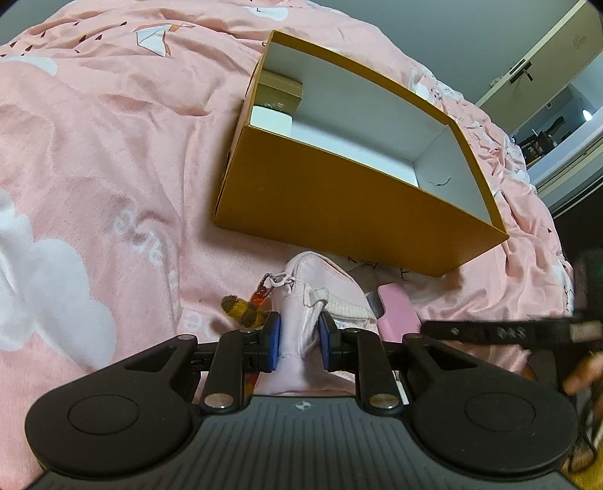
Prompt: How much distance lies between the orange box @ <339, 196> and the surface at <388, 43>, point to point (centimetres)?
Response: Around 55.6 cm, point to point.

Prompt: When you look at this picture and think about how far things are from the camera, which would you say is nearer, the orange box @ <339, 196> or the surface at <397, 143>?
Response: Should be the orange box @ <339, 196>.

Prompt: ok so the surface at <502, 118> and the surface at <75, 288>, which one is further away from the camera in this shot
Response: The surface at <502, 118>, by depth.

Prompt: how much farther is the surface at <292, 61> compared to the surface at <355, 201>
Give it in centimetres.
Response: 7.5 cm behind.

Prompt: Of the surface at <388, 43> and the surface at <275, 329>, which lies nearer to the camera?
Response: The surface at <275, 329> sits closer.

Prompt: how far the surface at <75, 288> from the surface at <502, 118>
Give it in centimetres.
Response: Roughly 260.6 cm.

